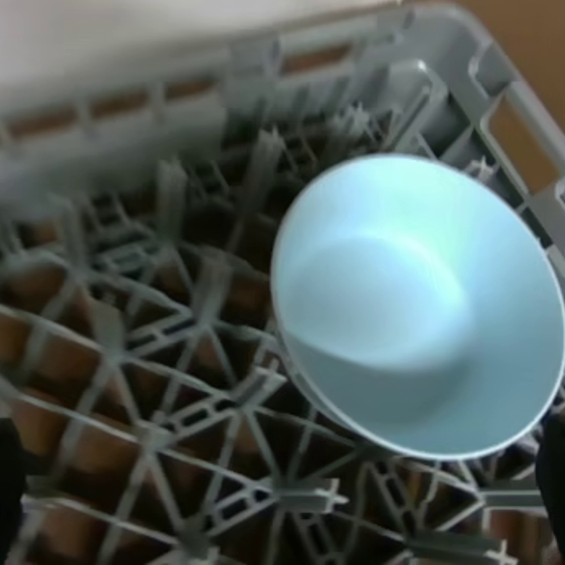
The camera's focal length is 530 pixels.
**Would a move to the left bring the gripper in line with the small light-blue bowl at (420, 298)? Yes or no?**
No

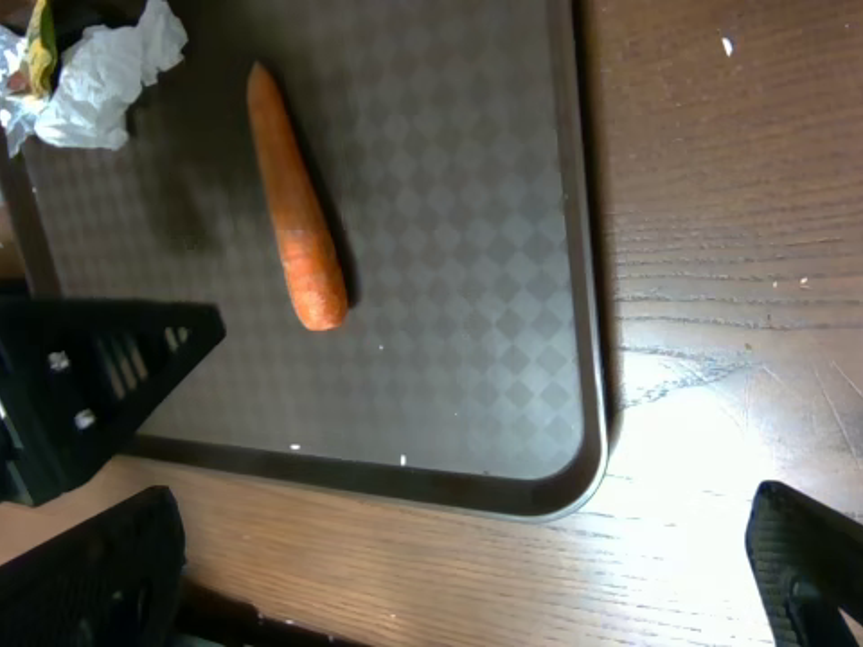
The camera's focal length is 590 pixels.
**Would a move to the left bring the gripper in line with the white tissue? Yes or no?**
Yes

